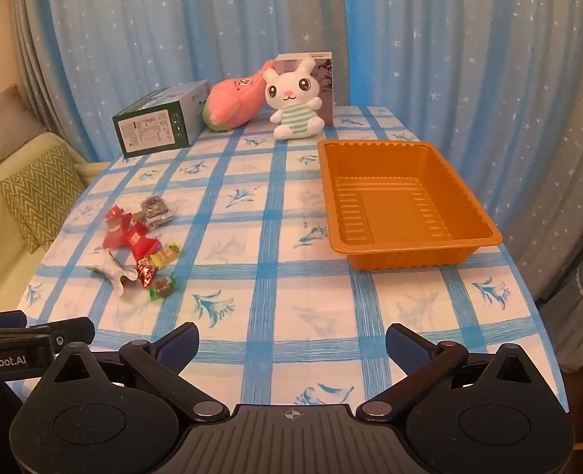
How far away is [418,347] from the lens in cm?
9.4

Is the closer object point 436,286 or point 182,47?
point 436,286

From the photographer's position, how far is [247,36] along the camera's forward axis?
79.0cm

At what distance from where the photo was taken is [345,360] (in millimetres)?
269

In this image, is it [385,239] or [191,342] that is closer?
[191,342]

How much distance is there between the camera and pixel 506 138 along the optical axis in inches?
29.81

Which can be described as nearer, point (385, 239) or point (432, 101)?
point (385, 239)

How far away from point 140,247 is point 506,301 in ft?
1.698

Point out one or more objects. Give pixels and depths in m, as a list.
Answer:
- orange tray (404, 244): 0.297 m
- bench (293, 228): 0.424 m
- curtain (467, 67): 0.626 m

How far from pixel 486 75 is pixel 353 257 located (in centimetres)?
77.8

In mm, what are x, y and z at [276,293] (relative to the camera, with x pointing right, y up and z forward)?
(-18, -67, 340)

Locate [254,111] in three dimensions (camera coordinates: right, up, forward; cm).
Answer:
(-9.6, 33.5, 71.2)

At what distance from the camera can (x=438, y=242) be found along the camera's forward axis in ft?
0.965

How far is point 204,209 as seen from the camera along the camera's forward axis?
477 millimetres

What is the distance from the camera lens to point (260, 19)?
74.9 centimetres

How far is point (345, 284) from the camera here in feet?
1.115

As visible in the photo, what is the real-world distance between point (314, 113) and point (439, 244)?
1.449 ft

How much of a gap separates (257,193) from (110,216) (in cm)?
28.6
